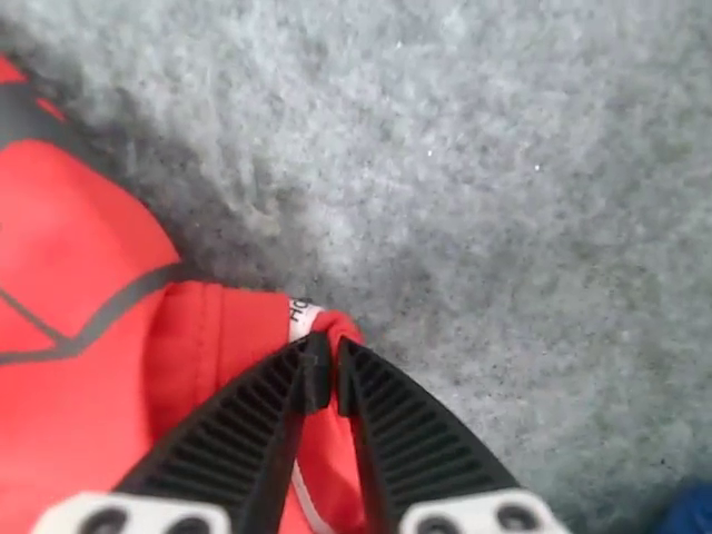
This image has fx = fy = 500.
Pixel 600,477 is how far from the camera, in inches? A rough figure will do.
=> About 6 in.
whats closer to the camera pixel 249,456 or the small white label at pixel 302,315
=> Pixel 249,456.
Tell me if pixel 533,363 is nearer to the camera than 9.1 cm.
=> No.
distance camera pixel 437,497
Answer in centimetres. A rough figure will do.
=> About 8 cm.
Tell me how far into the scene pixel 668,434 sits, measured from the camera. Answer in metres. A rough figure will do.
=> About 0.15 m.
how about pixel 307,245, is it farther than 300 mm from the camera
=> No.
